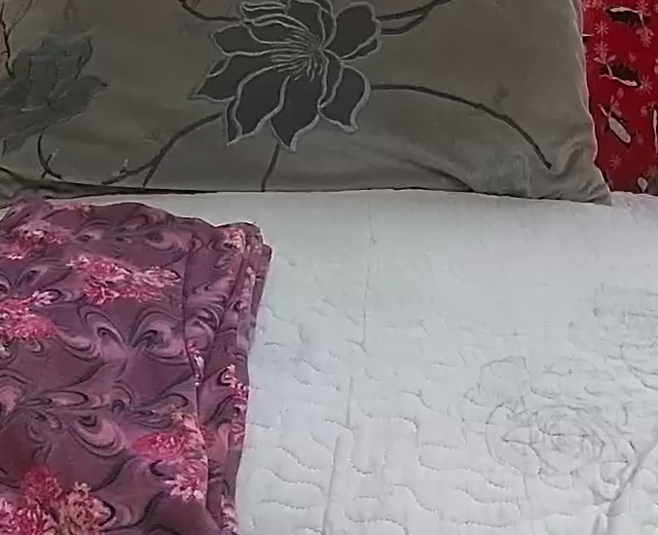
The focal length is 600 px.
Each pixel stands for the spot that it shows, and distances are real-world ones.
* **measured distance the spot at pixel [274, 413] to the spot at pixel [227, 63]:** 37.1 cm
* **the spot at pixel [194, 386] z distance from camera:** 27.1 cm
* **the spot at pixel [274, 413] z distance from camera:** 30.4 cm
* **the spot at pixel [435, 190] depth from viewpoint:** 55.2 cm
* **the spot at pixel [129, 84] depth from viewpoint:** 55.4 cm
